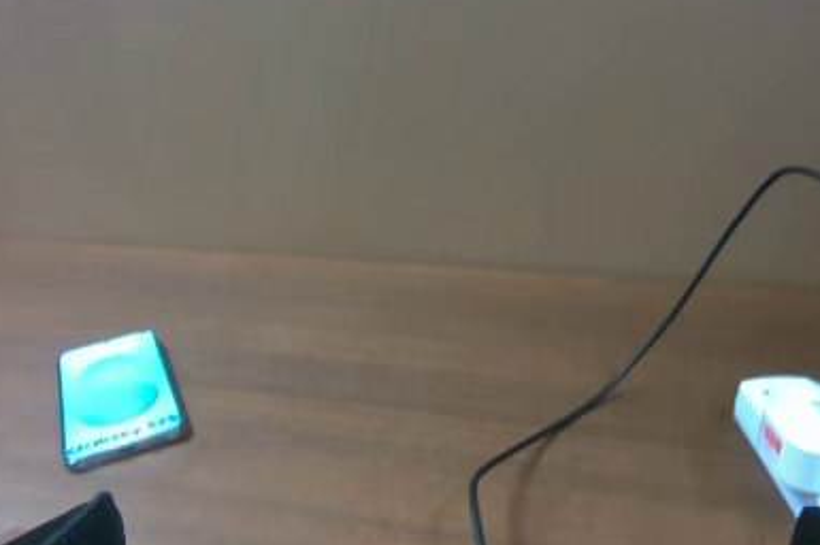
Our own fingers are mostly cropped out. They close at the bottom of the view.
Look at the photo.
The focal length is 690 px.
the phone distance along gripper axis (cm): 28.3
lateral move to align with the phone (cm; positive means right): -20.8
